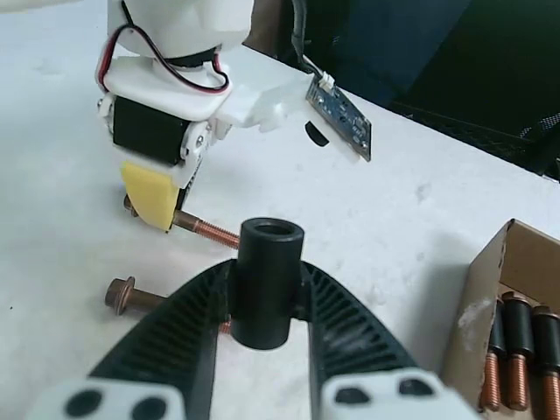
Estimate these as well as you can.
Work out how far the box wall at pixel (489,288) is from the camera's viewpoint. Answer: about 0.220 metres
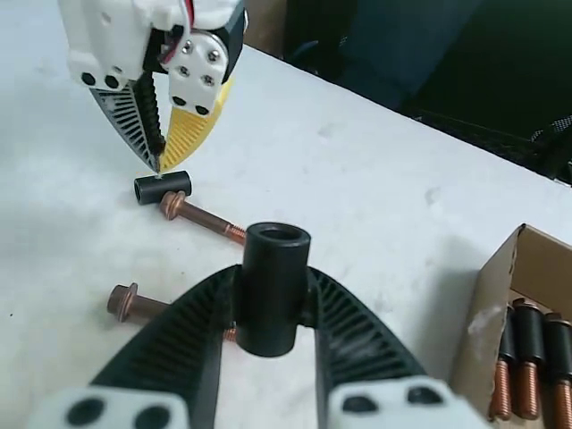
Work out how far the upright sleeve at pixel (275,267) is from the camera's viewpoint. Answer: about 0.120 metres
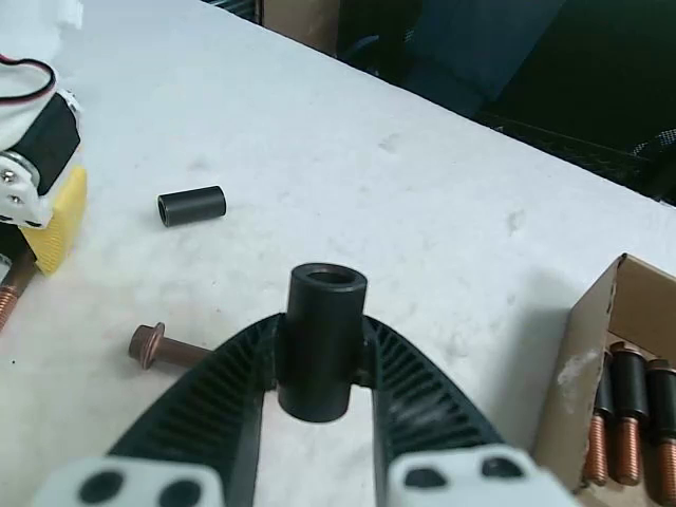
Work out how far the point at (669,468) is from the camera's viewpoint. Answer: about 0.214 metres
